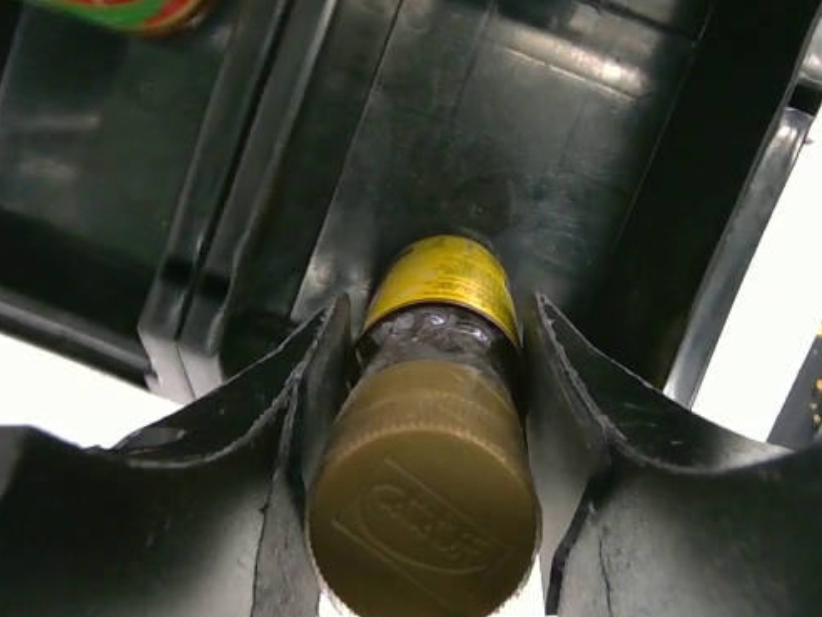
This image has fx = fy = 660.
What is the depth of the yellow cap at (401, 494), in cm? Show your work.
True size ≈ 2.8 cm
Endpoints: (311, 494), (533, 494)
Size in the image = 533 - 311 = 222 px
Depth = focal length × true size / size in the image = 660 × 2.8 / 222 = 8.3 cm
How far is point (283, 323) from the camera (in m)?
0.221
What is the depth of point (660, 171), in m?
0.212
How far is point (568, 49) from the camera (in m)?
0.221
